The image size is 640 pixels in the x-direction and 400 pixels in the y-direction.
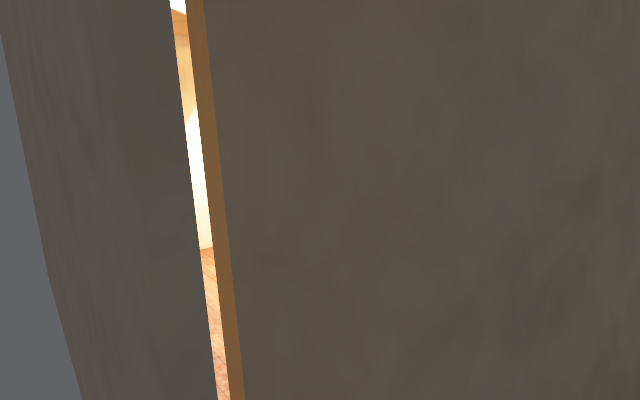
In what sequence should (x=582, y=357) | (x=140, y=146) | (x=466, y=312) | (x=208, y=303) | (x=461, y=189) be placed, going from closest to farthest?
(x=140, y=146) < (x=461, y=189) < (x=466, y=312) < (x=582, y=357) < (x=208, y=303)

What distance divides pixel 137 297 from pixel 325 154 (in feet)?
1.450

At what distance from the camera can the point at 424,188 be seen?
1.039 meters

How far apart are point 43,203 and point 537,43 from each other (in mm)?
2709

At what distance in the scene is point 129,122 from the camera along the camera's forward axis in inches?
17.46

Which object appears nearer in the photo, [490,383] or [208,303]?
[490,383]

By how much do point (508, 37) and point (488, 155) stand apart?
0.329m

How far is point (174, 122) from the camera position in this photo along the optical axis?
0.471 meters

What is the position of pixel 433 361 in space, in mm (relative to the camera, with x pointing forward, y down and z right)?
(1150, 439, 309)

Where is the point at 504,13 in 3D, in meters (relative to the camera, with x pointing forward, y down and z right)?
(1.143, -0.504, 0.499)

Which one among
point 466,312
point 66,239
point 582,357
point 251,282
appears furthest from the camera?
point 582,357

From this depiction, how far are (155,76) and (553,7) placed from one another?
129.8 cm

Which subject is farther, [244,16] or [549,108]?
[549,108]

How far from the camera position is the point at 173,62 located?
46.2 cm

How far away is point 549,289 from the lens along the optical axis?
4.940 ft

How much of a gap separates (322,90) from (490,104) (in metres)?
0.571

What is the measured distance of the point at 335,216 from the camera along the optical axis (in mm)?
883

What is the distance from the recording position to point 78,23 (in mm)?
581

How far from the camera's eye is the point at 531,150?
4.312ft

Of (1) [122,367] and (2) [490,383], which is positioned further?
(2) [490,383]

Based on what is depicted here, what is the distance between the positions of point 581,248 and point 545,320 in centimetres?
33.1

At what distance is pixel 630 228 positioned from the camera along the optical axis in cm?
190.5

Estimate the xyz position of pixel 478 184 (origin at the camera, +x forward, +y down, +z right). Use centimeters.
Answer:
(117.0, -4.3, 43.9)
